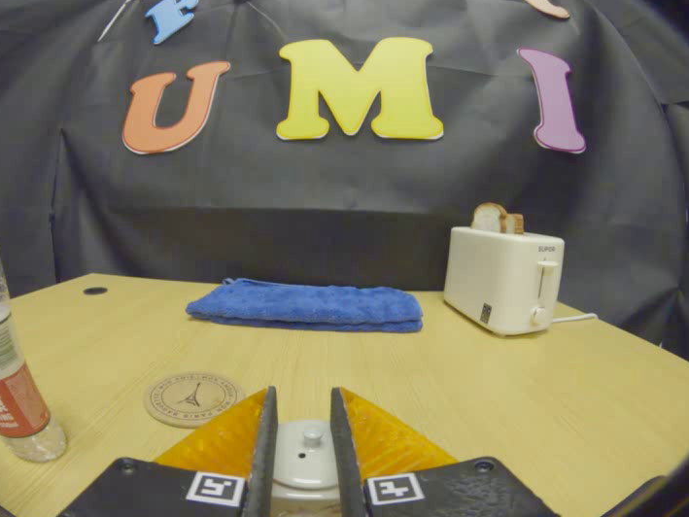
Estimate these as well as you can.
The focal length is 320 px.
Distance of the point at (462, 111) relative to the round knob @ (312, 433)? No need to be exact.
711 mm
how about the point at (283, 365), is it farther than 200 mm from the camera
yes
